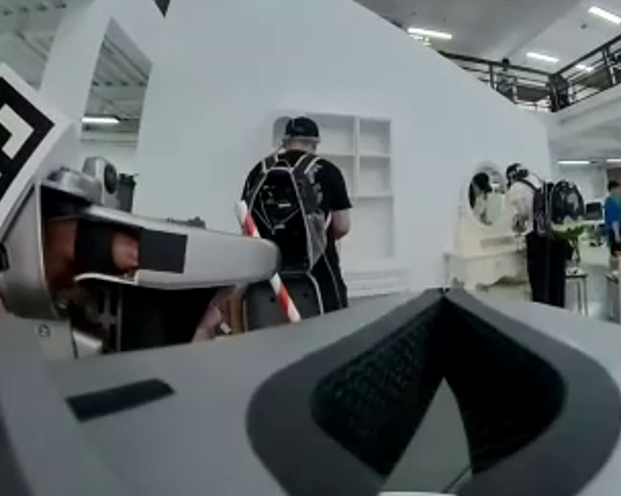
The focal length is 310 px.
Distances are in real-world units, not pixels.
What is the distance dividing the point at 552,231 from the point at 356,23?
102.20 inches

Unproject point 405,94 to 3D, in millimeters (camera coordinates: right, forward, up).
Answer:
(787, 2475, 1363)

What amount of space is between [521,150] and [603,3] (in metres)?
5.384

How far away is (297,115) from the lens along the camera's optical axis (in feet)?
7.850

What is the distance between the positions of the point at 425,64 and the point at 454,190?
1.298 m

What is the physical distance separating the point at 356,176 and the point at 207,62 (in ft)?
5.389

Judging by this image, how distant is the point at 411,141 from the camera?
2.505 meters

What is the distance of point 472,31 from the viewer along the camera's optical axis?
6.058m

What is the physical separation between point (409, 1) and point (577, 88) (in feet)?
14.694

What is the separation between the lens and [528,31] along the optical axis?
172.27 inches

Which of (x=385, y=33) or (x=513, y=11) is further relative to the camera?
(x=513, y=11)

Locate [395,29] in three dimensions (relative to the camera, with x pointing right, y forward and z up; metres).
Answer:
(0.684, 2.460, 2.104)

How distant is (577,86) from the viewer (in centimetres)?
358.3

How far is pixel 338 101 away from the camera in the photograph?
97.04 inches

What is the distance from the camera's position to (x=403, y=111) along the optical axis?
8.140 feet

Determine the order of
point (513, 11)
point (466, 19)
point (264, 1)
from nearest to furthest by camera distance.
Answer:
1. point (264, 1)
2. point (513, 11)
3. point (466, 19)

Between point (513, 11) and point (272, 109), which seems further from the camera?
point (513, 11)

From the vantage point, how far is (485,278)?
226.9 centimetres

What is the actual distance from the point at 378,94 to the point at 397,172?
0.726 m

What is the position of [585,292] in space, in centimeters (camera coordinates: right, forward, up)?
(266.7, 242.9, -68.3)

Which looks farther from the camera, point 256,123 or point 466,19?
point 466,19

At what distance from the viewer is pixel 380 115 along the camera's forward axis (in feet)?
8.120

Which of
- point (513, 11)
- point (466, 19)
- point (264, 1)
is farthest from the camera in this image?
point (466, 19)
